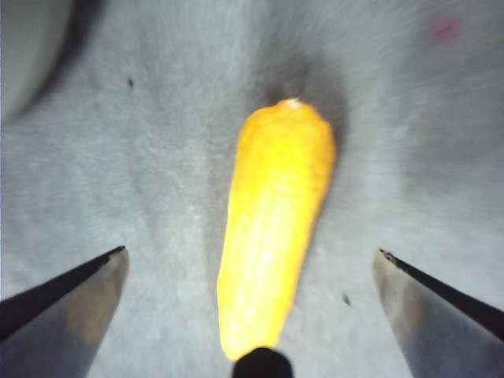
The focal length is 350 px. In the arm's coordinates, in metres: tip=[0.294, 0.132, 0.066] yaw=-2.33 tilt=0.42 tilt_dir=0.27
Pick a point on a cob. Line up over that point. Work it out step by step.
Cob: pixel (272, 227)
Where the gripper would land: (279, 236)
Offset right in the image ~ -0.003 m
Offset up in the image ~ 0.004 m
Image right, in the arm's axes = (cos(yaw), sin(yaw)) = (cos(-2.33), sin(-2.33)) = (-0.688, -0.725)
Image up, in the arm's axes = (-sin(yaw), cos(yaw)) = (0.725, -0.688)
Move = offset right * image right + offset up * image up = -0.003 * (-0.688, -0.725) + 0.004 * (0.725, -0.688) = (0.005, -0.001) m
Target = tip + move = (0.294, 0.132) + (0.005, -0.001) = (0.299, 0.131) m
Distance to move = sqrt(0.005**2 + (-0.001)**2) = 0.005 m
Lined up before the move (within 0.02 m)? 0.005 < 0.02, so yes
